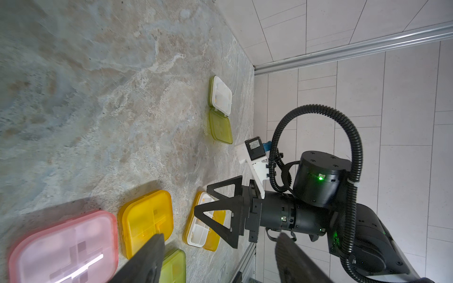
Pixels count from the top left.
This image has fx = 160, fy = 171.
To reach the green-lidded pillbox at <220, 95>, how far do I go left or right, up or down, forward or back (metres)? Right by 0.002 metres, up by 0.025 metres and forward by 0.323 metres
